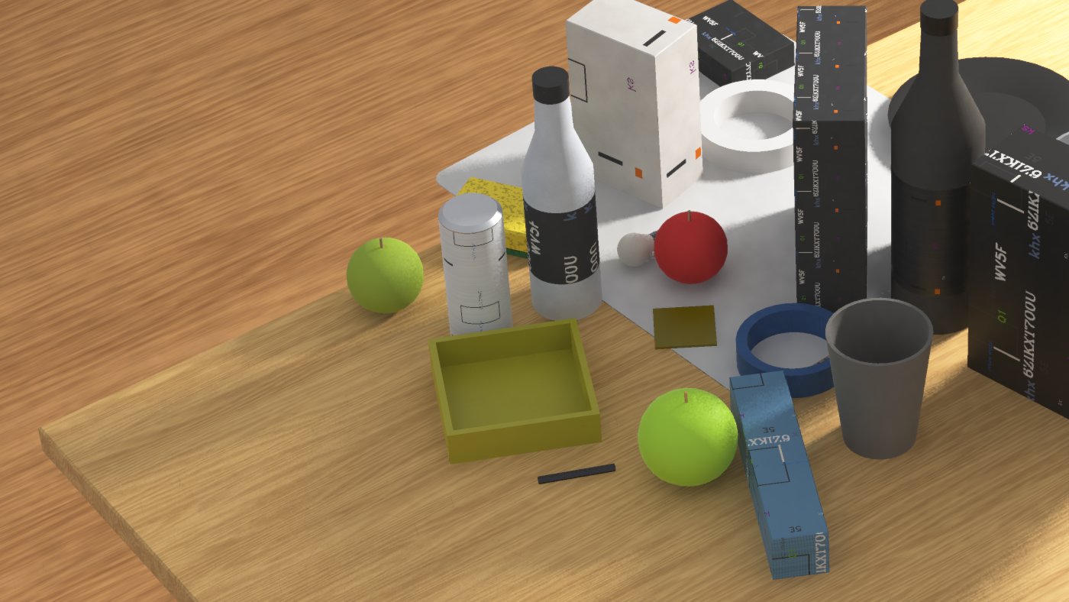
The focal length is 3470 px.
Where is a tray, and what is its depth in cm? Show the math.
Pixel: (514, 391)
Edges: (438, 401), (590, 379)
Size in pixels = √((590 - 438)² + (401 - 379)²) = 154 px
Physical size ≈ 12.6 cm
Depth = focal length · physical size / size in pixels = 3470 · 12.6 / 154 = 283.9 cm
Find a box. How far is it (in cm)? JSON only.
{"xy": [636, 97], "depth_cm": 298.2}
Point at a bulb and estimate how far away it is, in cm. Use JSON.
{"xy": [636, 248], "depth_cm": 295.9}
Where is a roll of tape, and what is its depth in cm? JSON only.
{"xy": [742, 149], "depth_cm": 306.1}
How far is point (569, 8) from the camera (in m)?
4.943
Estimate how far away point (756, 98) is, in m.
3.135
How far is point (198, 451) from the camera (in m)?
2.828
